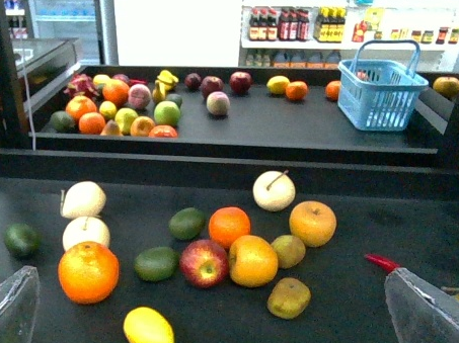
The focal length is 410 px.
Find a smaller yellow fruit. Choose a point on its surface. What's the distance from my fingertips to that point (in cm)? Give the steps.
Where the fingertips would meet: at (207, 282), depth ≈ 10.0 cm
Smaller yellow fruit: at (148, 331), depth ≈ 56.7 cm
Forward = object depth − fingertip depth = 56.7 − 10.0 = 46.7 cm
Right of the fingertips ≈ -4.6 cm
Down from the fingertips ≈ 17.4 cm
Total distance = √(forward² + right² + down²) = √(46.7² + (-4.6)² + 17.4²) = 50.0 cm
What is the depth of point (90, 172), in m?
0.999
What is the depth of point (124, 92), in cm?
154.6
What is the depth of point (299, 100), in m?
1.586
